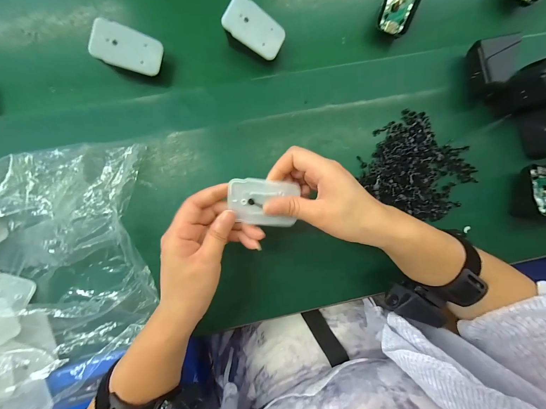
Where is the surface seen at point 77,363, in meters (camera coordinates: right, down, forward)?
(-0.216, 0.176, 0.260)

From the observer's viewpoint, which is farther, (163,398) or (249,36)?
(249,36)

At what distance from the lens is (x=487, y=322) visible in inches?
8.85

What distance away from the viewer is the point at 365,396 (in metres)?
0.18

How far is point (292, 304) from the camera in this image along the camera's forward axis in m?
0.30

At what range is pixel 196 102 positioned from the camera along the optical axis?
0.940 ft

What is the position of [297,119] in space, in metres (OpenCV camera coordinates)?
(0.030, -0.106, 0.293)

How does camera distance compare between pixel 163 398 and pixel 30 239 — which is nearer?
pixel 163 398

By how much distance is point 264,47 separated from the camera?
274 millimetres

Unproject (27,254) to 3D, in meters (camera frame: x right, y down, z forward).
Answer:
(-0.277, 0.056, 0.266)

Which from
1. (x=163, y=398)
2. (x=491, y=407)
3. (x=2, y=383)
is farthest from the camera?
(x=2, y=383)

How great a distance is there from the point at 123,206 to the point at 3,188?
123 mm

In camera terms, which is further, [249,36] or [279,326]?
[279,326]

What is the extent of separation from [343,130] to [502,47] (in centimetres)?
19.7

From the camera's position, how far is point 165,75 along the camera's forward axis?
0.29 meters

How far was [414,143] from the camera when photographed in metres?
0.30

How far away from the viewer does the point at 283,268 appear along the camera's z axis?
311 mm

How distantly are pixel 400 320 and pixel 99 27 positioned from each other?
43.8 cm

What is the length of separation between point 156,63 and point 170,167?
0.12 metres

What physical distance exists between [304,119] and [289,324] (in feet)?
0.88

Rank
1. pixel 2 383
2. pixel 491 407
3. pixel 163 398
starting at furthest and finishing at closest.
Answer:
pixel 2 383, pixel 163 398, pixel 491 407

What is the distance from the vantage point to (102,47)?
0.25 m

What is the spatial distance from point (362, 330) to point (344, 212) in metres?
0.19
